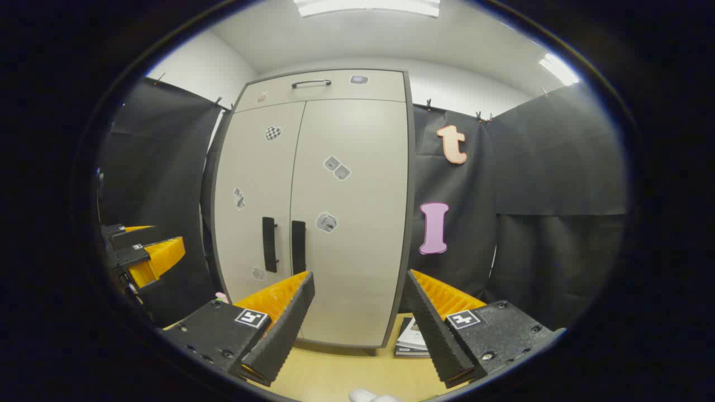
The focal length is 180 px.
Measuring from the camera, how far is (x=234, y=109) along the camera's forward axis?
377 millimetres

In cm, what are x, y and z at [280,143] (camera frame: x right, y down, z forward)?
(-18.4, -16.5, 36.8)

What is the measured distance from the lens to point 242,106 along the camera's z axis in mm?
377

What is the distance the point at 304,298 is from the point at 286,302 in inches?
0.97

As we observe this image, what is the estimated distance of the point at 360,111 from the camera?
1.167ft

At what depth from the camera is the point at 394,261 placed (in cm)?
35.5

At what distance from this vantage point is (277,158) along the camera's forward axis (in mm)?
368

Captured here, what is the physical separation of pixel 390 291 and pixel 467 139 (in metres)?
1.019

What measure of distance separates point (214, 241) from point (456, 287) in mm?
1161

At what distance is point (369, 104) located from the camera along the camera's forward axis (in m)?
0.355

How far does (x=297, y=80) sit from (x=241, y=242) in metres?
0.526

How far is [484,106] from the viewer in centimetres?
87.1

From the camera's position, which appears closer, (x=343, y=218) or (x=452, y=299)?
(x=452, y=299)

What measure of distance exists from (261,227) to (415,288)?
14.56 inches

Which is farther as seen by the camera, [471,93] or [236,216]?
[471,93]

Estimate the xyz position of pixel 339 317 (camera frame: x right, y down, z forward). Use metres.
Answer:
(-0.048, 0.320, 0.367)

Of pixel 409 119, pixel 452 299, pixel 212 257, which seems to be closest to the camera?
pixel 452 299

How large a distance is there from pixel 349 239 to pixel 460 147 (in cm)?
91.6

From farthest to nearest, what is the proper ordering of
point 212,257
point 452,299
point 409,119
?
point 212,257
point 409,119
point 452,299

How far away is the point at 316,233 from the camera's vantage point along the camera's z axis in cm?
36.3

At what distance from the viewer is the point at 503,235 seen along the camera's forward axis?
76.3 cm

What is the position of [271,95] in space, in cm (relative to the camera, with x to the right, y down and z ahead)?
(-25.0, -35.5, 37.4)
